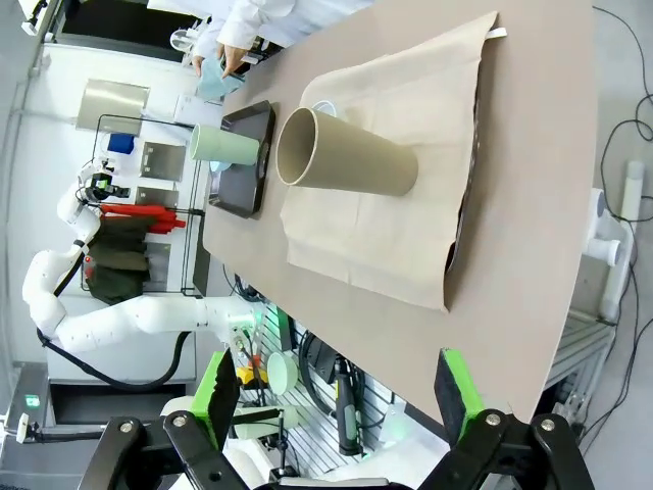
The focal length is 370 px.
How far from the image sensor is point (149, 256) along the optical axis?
3962 millimetres

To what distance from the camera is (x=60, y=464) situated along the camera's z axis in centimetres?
276.1

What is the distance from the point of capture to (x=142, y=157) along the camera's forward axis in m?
3.678

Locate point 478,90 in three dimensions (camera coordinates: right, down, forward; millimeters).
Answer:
(169, -188, 377)

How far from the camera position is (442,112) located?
16.23 inches

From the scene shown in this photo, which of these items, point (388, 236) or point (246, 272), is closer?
point (388, 236)

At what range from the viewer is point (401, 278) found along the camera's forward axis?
1.496 feet

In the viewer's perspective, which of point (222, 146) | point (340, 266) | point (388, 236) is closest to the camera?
point (388, 236)

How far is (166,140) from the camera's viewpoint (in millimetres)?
3754

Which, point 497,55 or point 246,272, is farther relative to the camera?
point 246,272

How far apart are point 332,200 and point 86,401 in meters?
5.239

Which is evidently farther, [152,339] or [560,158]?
[152,339]

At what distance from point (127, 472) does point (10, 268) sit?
4.556 meters

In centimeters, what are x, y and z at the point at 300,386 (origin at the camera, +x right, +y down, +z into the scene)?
(-8.2, 35.0, 93.2)

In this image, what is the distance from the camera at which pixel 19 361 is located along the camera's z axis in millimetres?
3174

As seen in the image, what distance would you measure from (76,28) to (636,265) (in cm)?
488.0

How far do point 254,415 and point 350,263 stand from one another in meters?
0.520

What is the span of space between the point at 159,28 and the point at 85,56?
90.0 cm

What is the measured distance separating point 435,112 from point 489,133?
8.1 centimetres

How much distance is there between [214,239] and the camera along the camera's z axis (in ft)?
3.698

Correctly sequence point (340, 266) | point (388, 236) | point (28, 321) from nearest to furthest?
point (388, 236) < point (340, 266) < point (28, 321)

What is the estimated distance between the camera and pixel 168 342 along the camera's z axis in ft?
13.748

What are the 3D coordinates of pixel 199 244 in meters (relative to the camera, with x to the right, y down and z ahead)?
(-1.583, -0.108, 4.258)
